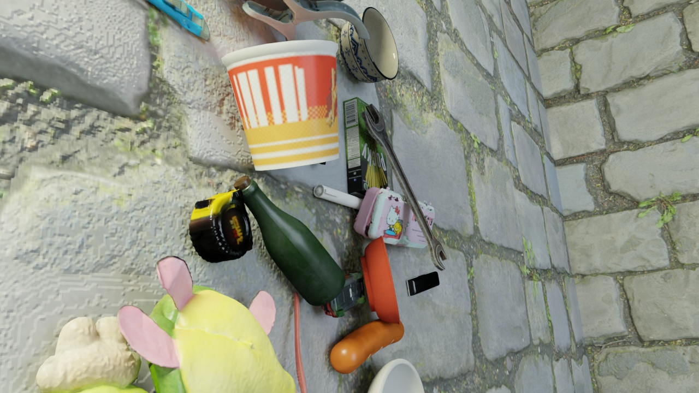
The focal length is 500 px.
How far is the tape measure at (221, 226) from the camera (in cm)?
48.1
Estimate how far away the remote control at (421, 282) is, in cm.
88.6
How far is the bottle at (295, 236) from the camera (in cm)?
55.0
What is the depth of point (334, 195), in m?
0.70
